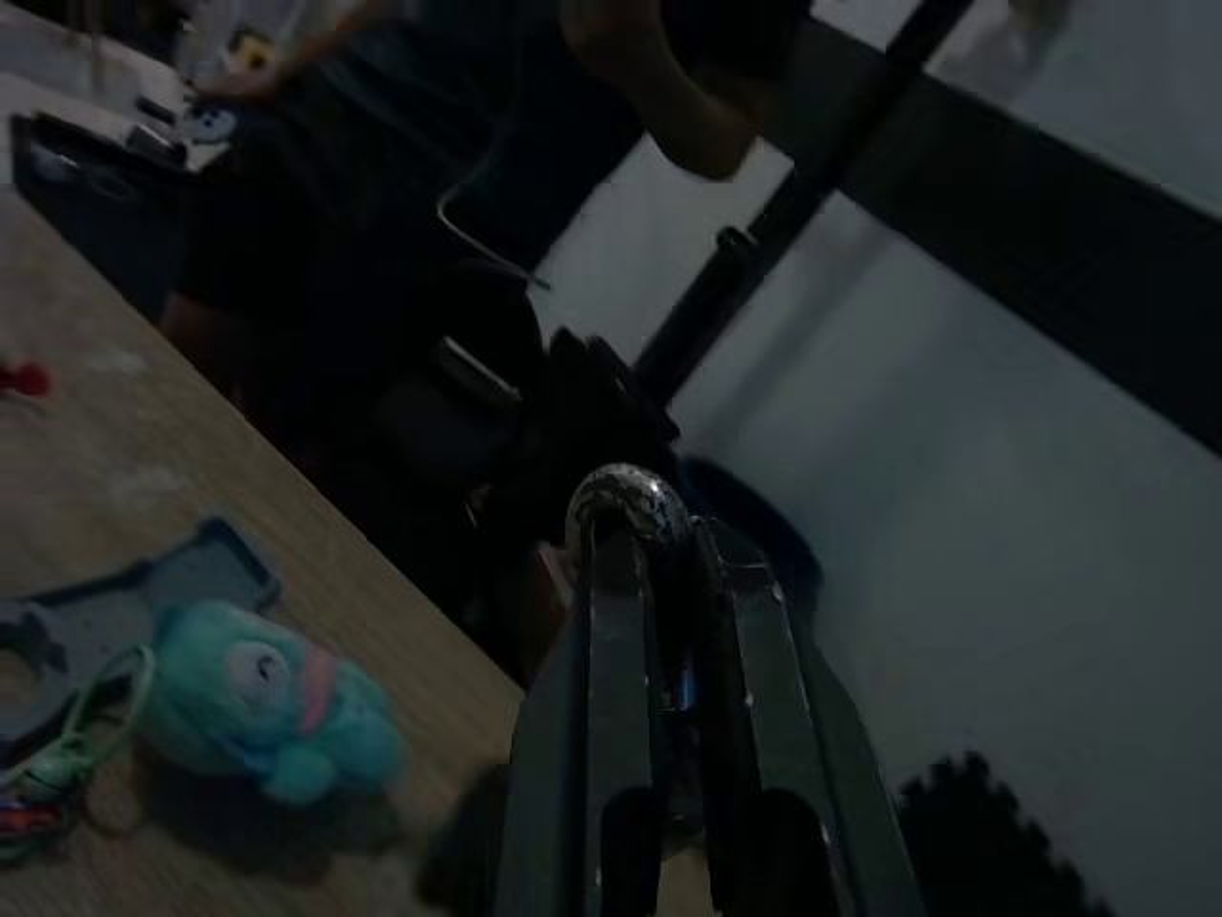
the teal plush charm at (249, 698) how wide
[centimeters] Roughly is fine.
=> 5 centimeters.
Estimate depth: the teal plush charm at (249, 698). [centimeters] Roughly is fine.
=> 26 centimeters.
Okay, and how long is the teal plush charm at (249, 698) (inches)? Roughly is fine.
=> 4 inches.
